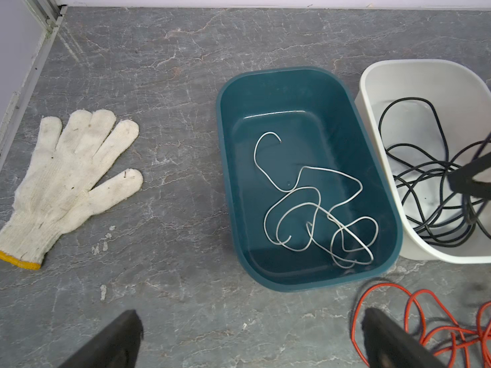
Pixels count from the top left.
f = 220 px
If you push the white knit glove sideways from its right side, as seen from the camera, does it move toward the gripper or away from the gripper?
away from the gripper

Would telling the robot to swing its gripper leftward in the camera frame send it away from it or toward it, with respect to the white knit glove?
toward it

